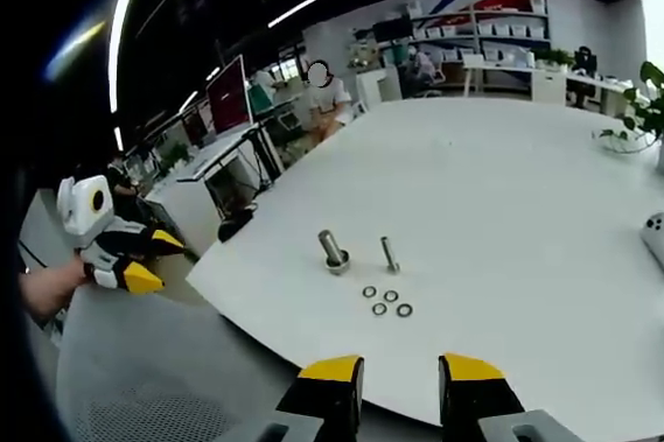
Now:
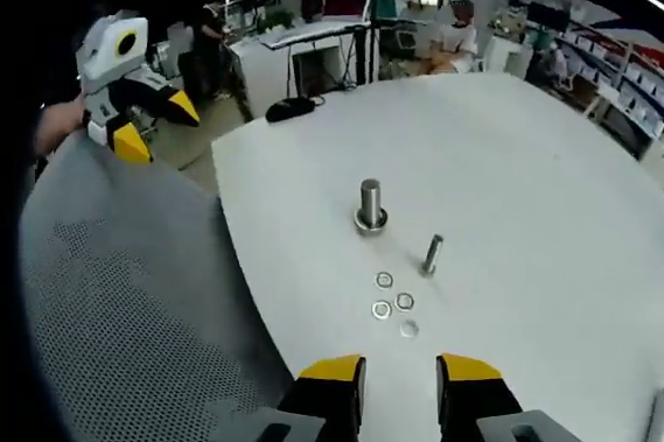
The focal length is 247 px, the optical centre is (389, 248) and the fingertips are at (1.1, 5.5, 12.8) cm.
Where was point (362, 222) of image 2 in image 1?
[331, 265]
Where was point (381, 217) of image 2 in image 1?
[343, 255]
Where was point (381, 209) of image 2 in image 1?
[340, 250]
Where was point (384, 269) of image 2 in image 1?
[365, 286]
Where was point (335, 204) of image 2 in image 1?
[305, 263]
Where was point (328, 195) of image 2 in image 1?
[296, 260]
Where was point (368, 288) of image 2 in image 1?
[361, 303]
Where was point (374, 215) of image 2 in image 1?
[337, 254]
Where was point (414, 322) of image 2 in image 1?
[406, 304]
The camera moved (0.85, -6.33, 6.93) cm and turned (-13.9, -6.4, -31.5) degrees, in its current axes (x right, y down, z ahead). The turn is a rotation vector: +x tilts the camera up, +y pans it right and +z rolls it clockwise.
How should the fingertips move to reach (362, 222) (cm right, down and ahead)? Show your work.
Match in image 1: (331, 265)
Lens distortion: small
With the camera's turn undone = (331, 265) rotated by (13.9, 6.4, 31.5) degrees = (373, 182)
Disparity in y = 182 − 222 = -40 px
Pixels from centre = 182 − 248 = -66 px
Depth = (focal length × move down − pixels from centre × move ahead) / disparity = (247 × (-6.33) − (-66) × 6.93) / (-40) = (-1563.51 − (-457.38)) / (-40) = -1106.13 / (-40) = 27.7 cm
Right of the camera = (x − centre x) × depth / focal length = (362 − 389) × 27.7 / 247 = -3.0 cm
Down from the camera = (y − centre y) × depth / focal length = (222 − 248) × 27.7 / 247 = -2.9 cm
From the fingertips = (right, down, depth) − fingertips = (-3.0, -2.9, 27.7) − (1.1, 5.5, 12.8) = (-4.1, -8.4, 14.9) cm
Would closing now pinch that exact spot? no
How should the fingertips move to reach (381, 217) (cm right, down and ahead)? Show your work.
Match in image 1: (343, 255)
Lens distortion: small
With the camera's turn undone = (343, 255) rotated by (13.9, 6.4, 31.5) degrees = (388, 179)
Disparity in y = 179 − 217 = -38 px
Pixels from centre = 179 − 248 = -69 px
Depth = (focal length × move down − pixels from centre × move ahead) / disparity = (247 × (-6.33) − (-69) × 6.93) / (-38) = (-1563.51 − (-478.17)) / (-38) = -1085.34 / (-38) = 28.6 cm
Right of the camera = (x − centre x) × depth / focal length = (381 − 389) × 28.6 / 247 = -0.9 cm
Down from the camera = (y − centre y) × depth / focal length = (217 − 248) × 28.6 / 247 = -3.6 cm
From the fingertips = (right, down, depth) − fingertips = (-0.9, -3.6, 28.6) − (1.1, 5.5, 12.8) = (-2.0, -9.1, 15.8) cm
Would closing now pinch that exact spot? no
